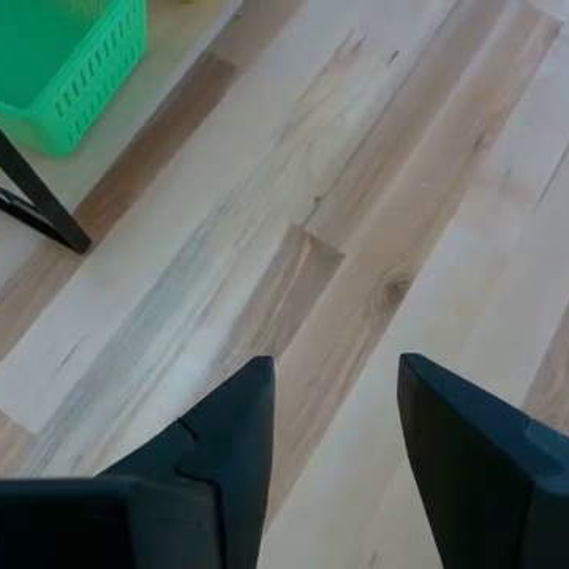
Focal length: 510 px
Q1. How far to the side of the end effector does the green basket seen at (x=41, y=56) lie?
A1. Close to 6.7 inches to the left.

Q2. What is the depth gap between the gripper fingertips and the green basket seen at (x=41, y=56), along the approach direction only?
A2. 10.3 inches from the fingertips.

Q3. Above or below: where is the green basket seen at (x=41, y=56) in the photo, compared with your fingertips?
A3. In the photo, the green basket seen at (x=41, y=56) is above the fingertips.

